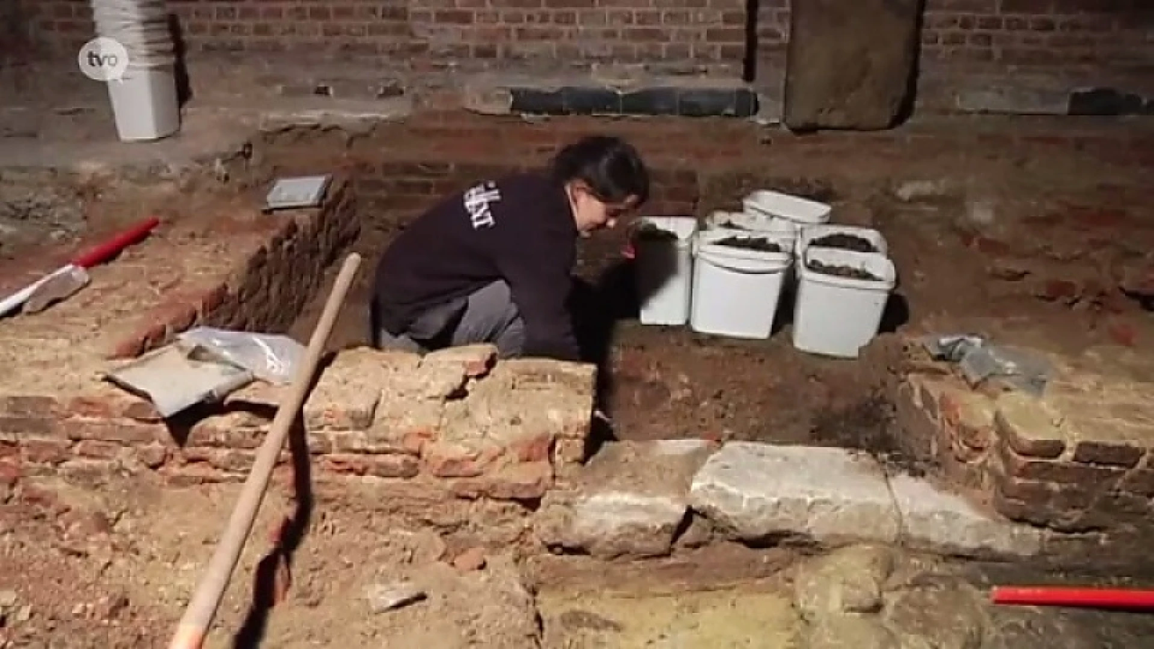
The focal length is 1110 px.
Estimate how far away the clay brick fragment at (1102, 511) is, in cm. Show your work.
Edge pixels: (1054, 528), (1153, 519)
Actual span ~ 24.1 cm
Span in the image = sqrt((1153 - 1054)**2 + (528 - 519)**2) = 99 px
Distance from the camera = focal length * actual span / span in the image = 1110 * 24.1 / 99 = 270.2 cm
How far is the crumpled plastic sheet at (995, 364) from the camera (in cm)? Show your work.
Edge pixels: (923, 344), (1048, 380)
Actual span ~ 36.4 cm
Span in the image = sqrt((1048 - 923)**2 + (380 - 344)**2) = 130 px
Distance from the camera = focal length * actual span / span in the image = 1110 * 36.4 / 130 = 310.8 cm
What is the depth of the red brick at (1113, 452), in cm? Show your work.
Edge pixels: (1075, 448), (1143, 455)
Actual span ~ 16.2 cm
Span in the image = sqrt((1143 - 1075)**2 + (455 - 448)**2) = 68 px
Distance from the camera = focal length * actual span / span in the image = 1110 * 16.2 / 68 = 264.4 cm
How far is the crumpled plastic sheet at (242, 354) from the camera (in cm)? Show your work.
Edge pixels: (176, 338), (300, 362)
Actual span ~ 33.7 cm
Span in the image = sqrt((300 - 176)**2 + (362 - 338)**2) = 126 px
Distance from the camera = focal length * actual span / span in the image = 1110 * 33.7 / 126 = 296.9 cm
